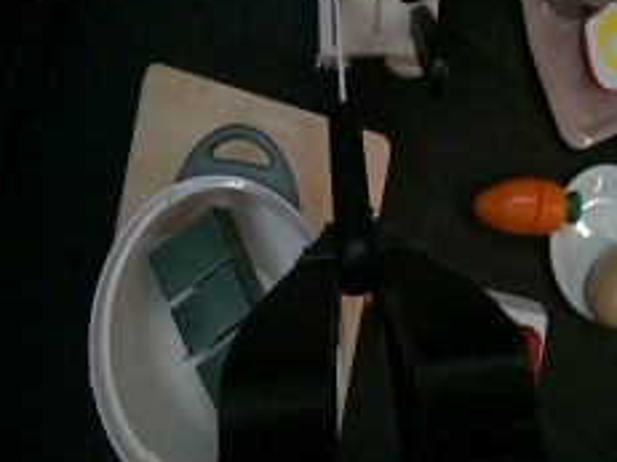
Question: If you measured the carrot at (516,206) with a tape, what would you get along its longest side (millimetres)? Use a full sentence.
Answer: Tip to tip, the carrot at (516,206) measures about 81 mm.

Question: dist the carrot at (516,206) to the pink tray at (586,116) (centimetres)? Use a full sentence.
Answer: The vector from the carrot at (516,206) to the pink tray at (586,116) has a length of 9.1 cm.

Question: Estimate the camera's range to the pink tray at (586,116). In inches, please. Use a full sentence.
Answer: The pink tray at (586,116) sits 13.5 in from the camera.

